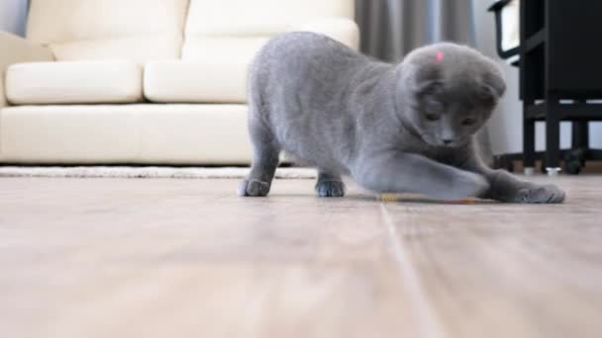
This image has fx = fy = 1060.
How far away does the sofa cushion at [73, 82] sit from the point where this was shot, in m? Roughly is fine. 4.7 meters.
